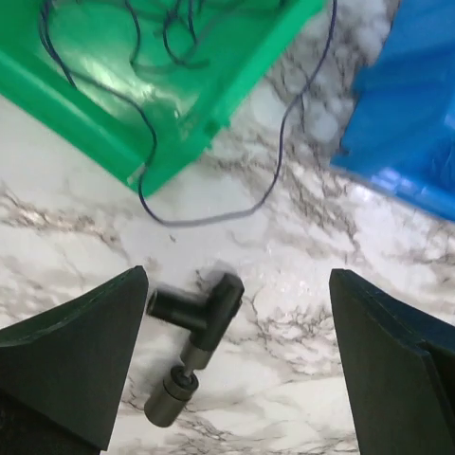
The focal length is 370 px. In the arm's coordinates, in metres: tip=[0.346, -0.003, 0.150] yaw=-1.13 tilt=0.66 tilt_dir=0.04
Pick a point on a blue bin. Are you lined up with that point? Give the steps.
Blue bin: pixel (450, 133)
Where the gripper would land if lowered vertically: (195, 211)
Error right in the picture ≈ 0.112 m
Error up in the picture ≈ 0.057 m
Picture right, in the arm's axes = (cos(yaw), sin(yaw)) = (cos(-1.13), sin(-1.13)) = (0.427, -0.904)
Picture up, in the arm's axes = (-sin(yaw), cos(yaw)) = (0.904, 0.427)
Move = error right × picture right + error up × picture up = 0.112 × (0.427, -0.904) + 0.057 × (0.904, 0.427) = (0.099, -0.077) m
New position = tip + move = (0.346, -0.003) + (0.099, -0.077) = (0.445, -0.080) m
Distance to move = √(0.099² + (-0.077)²) = 0.125 m
Lined up (within 0.02 m)? 0.125 ≥ 0.02, so no
